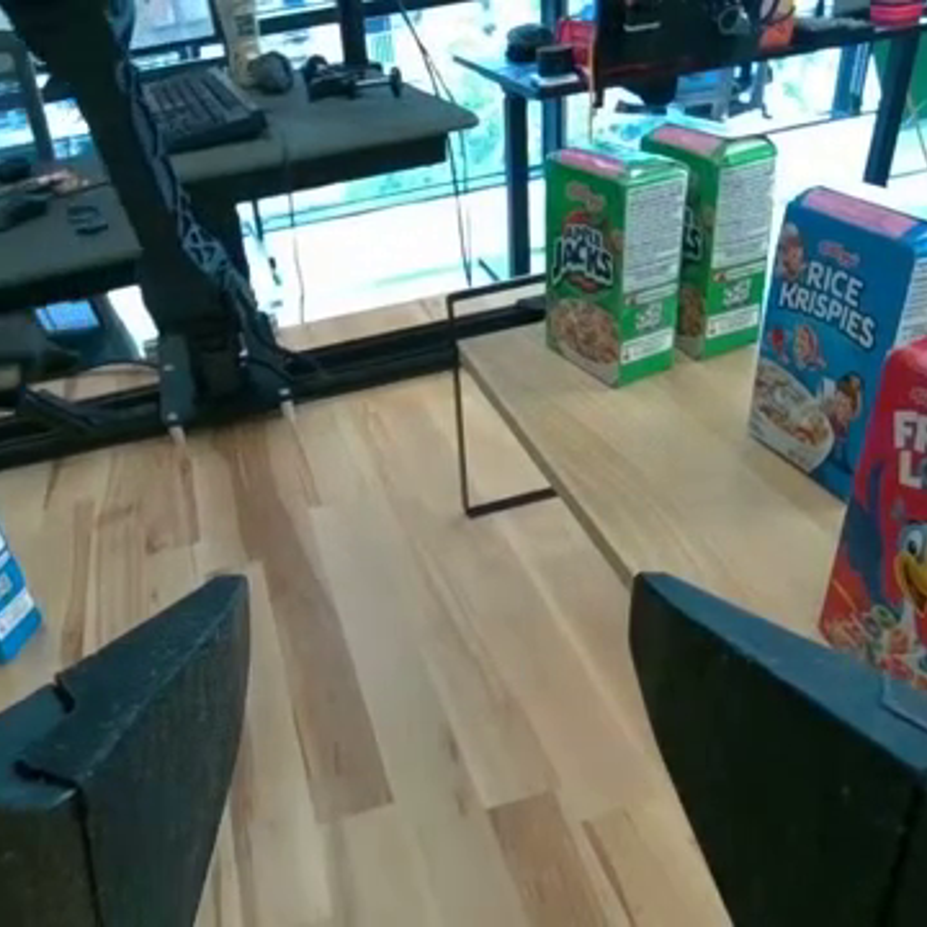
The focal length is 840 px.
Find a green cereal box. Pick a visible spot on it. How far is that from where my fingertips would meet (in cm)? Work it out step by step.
Where the fingertips would meet: pixel (453, 608), depth: about 10.9 cm
Green cereal box: pixel (616, 196), depth: about 43.1 cm
Ahead = object depth - fingertip depth = 43.1 - 10.9 = 32.2 cm
Right of the fingertips: about 11.6 cm
Down from the fingertips: about -15.7 cm
Straight-line distance = sqrt(ahead^2 + right^2 + down^2) = sqrt(32.2^2 + 11.6^2 + (-15.7)^2) = 37.7 cm
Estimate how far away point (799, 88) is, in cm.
360.5
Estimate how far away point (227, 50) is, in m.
1.454
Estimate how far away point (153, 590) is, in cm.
61.8
